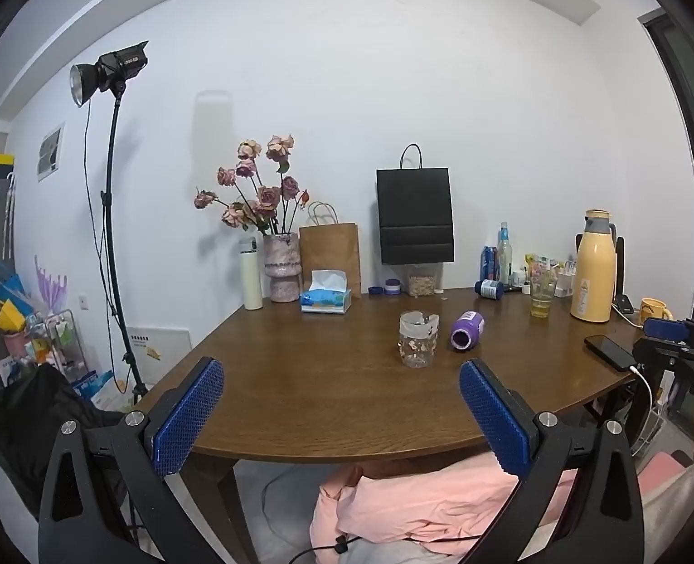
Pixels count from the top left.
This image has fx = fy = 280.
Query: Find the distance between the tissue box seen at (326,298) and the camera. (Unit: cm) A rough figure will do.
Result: 82 centimetres, roughly.
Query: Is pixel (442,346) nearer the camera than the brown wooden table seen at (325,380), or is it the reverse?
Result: the brown wooden table seen at (325,380)
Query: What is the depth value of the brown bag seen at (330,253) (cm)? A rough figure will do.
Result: Looks like 99 centimetres.
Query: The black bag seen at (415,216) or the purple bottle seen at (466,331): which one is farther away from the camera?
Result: The black bag is more distant.
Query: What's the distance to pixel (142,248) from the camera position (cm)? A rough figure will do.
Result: Its depth is about 103 centimetres.
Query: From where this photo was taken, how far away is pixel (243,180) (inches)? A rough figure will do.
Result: Close to 39 inches.
